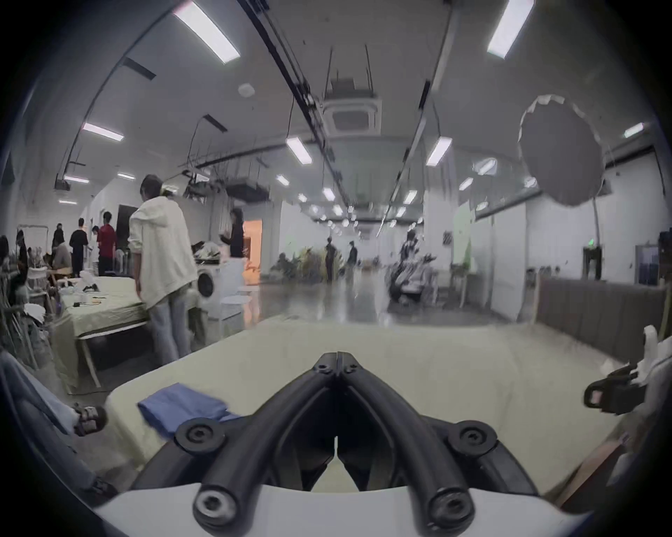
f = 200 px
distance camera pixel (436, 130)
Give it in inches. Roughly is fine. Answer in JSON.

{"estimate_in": 196}

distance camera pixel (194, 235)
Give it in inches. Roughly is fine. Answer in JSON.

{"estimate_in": 239}

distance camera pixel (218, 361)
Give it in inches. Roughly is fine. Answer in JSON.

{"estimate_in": 25}

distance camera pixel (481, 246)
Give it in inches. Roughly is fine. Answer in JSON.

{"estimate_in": 136}

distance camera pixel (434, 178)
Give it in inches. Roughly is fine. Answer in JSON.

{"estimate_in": 227}

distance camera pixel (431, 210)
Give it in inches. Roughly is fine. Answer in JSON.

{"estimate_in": 233}

